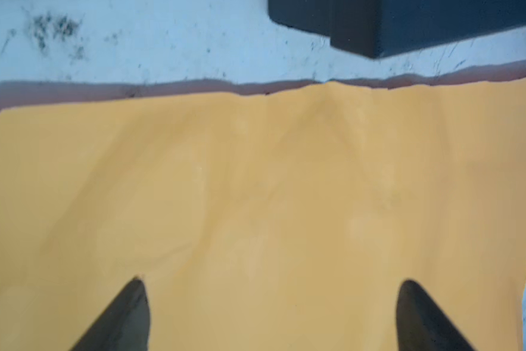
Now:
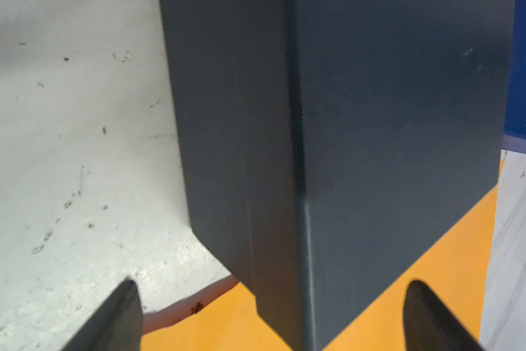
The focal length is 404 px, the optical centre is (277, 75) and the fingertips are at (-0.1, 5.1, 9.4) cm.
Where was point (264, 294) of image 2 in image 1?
[338, 22]
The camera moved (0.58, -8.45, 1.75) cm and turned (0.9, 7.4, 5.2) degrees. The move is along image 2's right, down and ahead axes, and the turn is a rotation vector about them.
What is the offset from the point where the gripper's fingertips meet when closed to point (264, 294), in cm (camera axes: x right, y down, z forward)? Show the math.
Same point in image 1: (338, 22)
Lens distortion: small
Without the rotation = (338, 22) rotated by (-0.9, -7.4, -5.2) degrees = (281, 26)
Disparity in y = 26 − 294 = -268 px
Pixels from centre = 26 − 75 = -49 px
Depth = (focal length × move down − pixels from centre × move ahead) ÷ disparity = (404 × (-8.45) − (-49) × 1.75) ÷ (-268) = (-3413.8 − (-85.75)) ÷ (-268) = -3328.05 ÷ (-268) = 12.4 cm
Right of the camera ≈ -0.4 cm
Down from the camera ≈ 6.3 cm
From the fingertips = (right, down, depth) − fingertips = (-0.4, 6.3, 12.4) − (-0.1, 5.1, 9.4) = (-0.3, 1.2, 3.0) cm
Between the fingers? no
